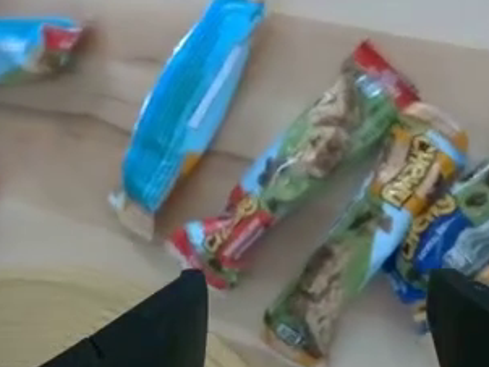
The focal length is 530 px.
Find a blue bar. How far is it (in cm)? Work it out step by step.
Location: (185, 89)
Opposite edges: (156, 81), (224, 119)
Apparent size = √((224 − 156)² + (119 − 81)²) = 78 px
Actual size ≈ 3.7 cm
Depth = focal length × actual size ÷ apparent size = 530 × 3.7 ÷ 78 = 25.1 cm
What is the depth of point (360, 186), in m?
0.246
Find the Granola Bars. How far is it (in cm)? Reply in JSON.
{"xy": [373, 219], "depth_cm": 22.1}
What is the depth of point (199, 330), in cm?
9.6
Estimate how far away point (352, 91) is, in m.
0.238
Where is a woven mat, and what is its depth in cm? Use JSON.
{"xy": [25, 330], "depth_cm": 28.9}
